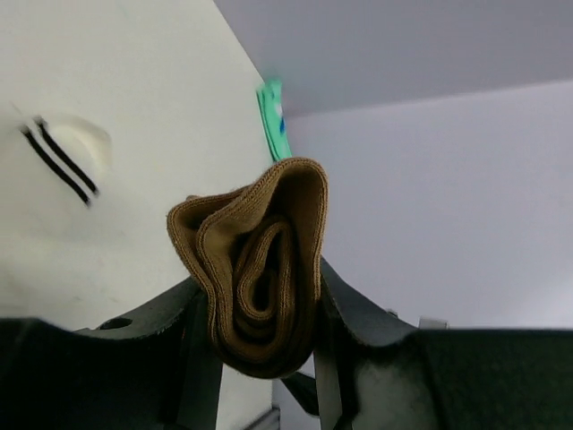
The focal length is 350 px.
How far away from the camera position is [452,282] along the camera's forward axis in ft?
2.358

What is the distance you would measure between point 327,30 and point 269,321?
64.1 centimetres

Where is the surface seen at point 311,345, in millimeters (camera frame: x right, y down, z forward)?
(8, 37, 102)

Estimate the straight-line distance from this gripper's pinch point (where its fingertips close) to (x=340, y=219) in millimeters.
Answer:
692

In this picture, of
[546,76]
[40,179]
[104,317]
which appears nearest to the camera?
[40,179]

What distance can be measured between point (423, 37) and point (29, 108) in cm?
62.6

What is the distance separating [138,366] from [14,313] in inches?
10.79

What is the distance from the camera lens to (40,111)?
0.282 m

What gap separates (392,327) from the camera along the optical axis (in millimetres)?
72

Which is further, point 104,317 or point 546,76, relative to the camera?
point 546,76

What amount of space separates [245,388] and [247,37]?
0.644 meters

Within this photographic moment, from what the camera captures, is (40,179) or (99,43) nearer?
(40,179)

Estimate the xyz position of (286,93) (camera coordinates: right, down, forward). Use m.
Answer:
(0.004, -0.292, 0.826)

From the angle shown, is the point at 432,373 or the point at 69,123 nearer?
the point at 432,373

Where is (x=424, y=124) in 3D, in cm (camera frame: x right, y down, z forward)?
(32.5, -21.7, 81.1)

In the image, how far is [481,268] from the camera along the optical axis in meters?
0.707

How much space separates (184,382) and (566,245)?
2.677 ft

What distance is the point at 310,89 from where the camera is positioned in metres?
0.806

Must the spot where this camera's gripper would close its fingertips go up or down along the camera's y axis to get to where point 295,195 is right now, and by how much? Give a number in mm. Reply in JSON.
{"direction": "up", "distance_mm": 24}

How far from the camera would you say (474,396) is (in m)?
0.029

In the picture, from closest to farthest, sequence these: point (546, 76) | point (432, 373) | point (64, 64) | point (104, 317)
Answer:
point (432, 373) → point (64, 64) → point (104, 317) → point (546, 76)

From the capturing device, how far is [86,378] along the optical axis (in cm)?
4.6

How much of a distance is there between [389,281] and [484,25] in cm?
51.1

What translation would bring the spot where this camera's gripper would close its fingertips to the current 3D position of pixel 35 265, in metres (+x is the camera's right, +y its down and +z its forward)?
(-0.191, 0.020, 0.124)

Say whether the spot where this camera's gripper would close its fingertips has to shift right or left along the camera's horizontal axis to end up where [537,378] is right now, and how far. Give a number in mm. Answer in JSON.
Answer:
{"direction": "right", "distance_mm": 28}

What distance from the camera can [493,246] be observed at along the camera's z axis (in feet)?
2.324

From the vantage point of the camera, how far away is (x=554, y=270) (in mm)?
664
